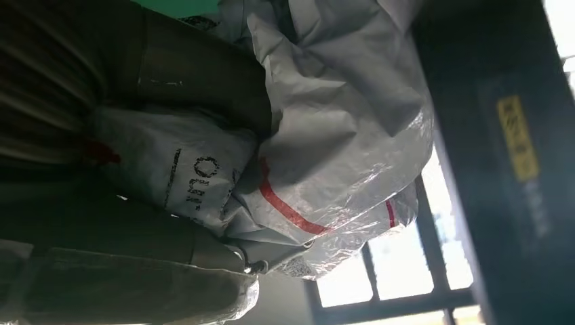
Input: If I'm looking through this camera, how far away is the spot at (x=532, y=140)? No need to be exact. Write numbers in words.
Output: Thirty-one centimetres
